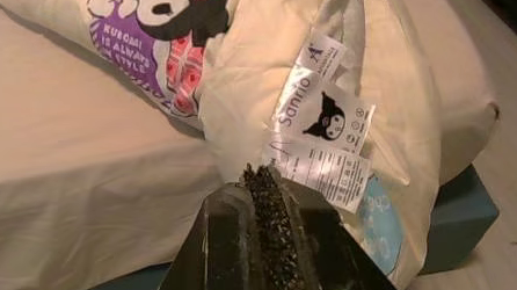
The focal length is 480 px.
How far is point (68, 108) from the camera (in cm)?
59.5
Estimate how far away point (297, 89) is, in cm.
39.4
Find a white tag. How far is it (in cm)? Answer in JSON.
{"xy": [320, 167], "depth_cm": 39.2}
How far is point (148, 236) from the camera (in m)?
0.619
